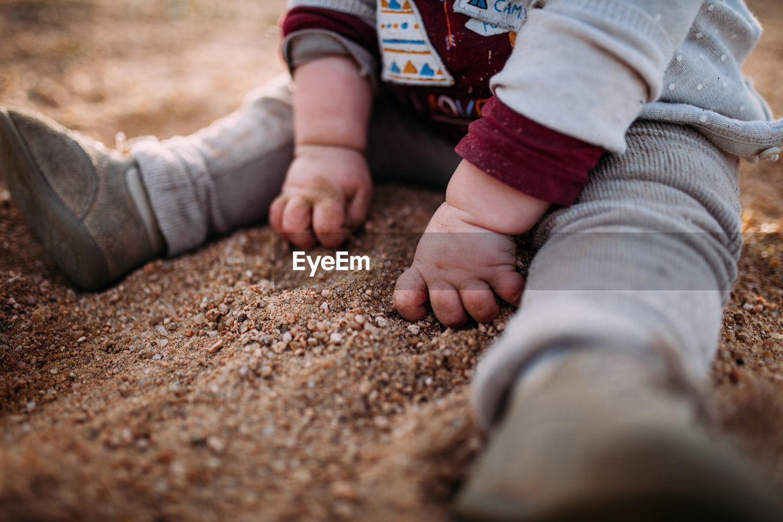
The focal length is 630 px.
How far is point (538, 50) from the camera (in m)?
0.332
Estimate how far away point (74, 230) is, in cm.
44.7
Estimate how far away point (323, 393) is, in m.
0.329
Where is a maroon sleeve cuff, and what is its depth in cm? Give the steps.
Position in the image: (528, 154)
Edges: (467, 129), (586, 178)
Size in pixels = √((586 - 467)² + (178 - 129)²) = 129 px
True size ≈ 6.9 cm
Depth = focal length · true size / size in pixels = 630 · 6.9 / 129 = 33.7 cm
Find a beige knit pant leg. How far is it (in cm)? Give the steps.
Position in the image: (262, 160)
Edges: (145, 186), (450, 144)
Size in pixels = √((450 - 145)² + (186 - 144)²) = 308 px
True size ≈ 25.8 cm
Depth = focal length · true size / size in pixels = 630 · 25.8 / 308 = 52.8 cm
